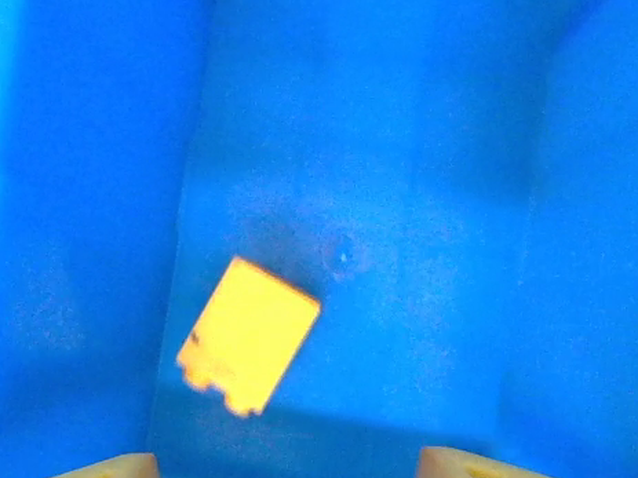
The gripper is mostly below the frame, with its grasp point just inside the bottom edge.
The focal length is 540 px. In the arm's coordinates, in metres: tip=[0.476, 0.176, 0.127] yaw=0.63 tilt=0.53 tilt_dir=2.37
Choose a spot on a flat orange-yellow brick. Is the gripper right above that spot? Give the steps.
Flat orange-yellow brick: pixel (250, 335)
Spot straight below the gripper: (315, 392)
Gap right in the picture ≈ -0.018 m
Gap up in the picture ≈ 0.023 m
Picture right, in the arm's axes = (cos(yaw), sin(yaw)) = (cos(0.63), sin(0.63)) = (0.808, 0.589)
Picture up, in the arm's axes = (-sin(yaw), cos(yaw)) = (-0.589, 0.808)
Move = gap right × picture right + gap up × picture up = -0.018 × (0.808, 0.589) + 0.023 × (-0.589, 0.808) = (-0.028, 0.008) m
Goal = tip + move = (0.476, 0.176) + (-0.028, 0.008) = (0.448, 0.184) m
Length of the move = √((-0.028)² + 0.008²) = 0.029 m
Lined up (within 0.02 m)? 0.029 ≥ 0.02, so no
